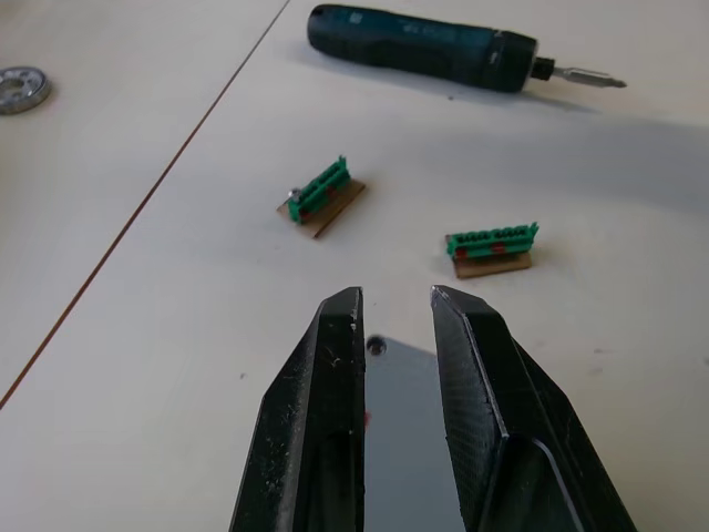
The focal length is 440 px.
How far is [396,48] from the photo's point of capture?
32.1 centimetres

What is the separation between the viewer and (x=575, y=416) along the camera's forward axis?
63mm

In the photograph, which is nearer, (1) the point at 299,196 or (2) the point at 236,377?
(2) the point at 236,377

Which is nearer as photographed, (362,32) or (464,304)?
(464,304)

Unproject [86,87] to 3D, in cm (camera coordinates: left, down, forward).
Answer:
(20.5, -13.6, 33.0)

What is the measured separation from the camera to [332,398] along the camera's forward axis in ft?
0.206

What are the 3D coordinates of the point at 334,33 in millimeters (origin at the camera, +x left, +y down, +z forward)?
(16, -175, 328)

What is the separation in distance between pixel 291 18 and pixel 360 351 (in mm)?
391

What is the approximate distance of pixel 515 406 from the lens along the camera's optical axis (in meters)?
0.061

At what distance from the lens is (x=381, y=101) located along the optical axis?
32.4 cm

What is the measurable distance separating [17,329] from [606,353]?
0.984 feet

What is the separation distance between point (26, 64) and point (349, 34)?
0.840ft

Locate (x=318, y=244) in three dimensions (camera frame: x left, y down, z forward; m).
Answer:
(0.021, -0.012, 0.253)

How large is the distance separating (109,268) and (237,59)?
20.5cm

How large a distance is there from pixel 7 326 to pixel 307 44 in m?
0.292

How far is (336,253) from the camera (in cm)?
25.0

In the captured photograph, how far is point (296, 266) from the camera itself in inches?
9.63

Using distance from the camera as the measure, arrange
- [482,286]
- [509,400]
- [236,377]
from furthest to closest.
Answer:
[482,286], [236,377], [509,400]

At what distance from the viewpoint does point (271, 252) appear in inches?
9.82

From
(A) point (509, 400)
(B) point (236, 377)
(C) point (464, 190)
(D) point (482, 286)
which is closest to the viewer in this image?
(A) point (509, 400)

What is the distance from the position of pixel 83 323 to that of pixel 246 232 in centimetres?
9.7

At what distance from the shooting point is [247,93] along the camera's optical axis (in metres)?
0.327
